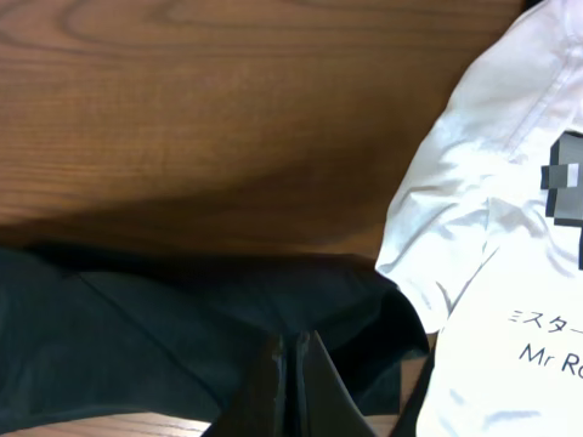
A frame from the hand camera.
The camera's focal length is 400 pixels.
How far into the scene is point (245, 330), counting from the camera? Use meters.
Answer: roughly 0.346 m
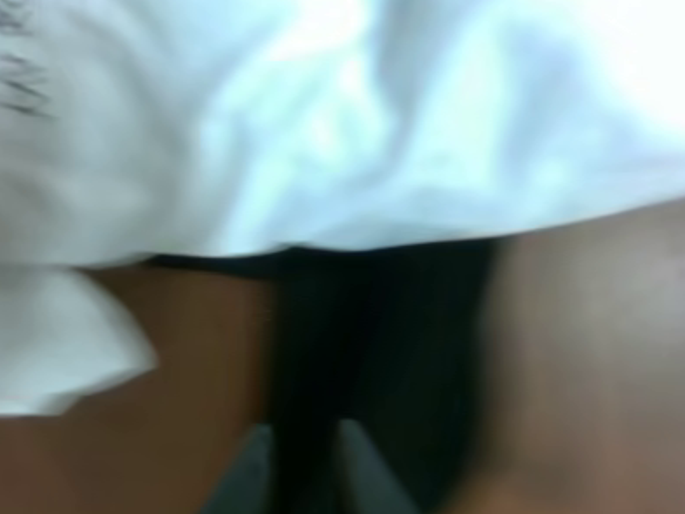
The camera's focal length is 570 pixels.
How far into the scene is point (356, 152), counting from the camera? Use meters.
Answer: roughly 0.199 m
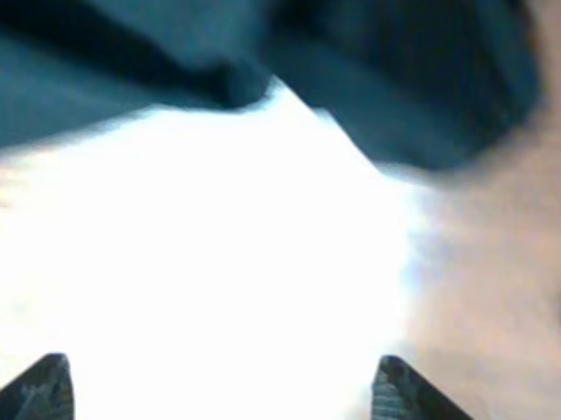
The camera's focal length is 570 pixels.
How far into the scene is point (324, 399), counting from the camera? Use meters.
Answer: roughly 0.250 m
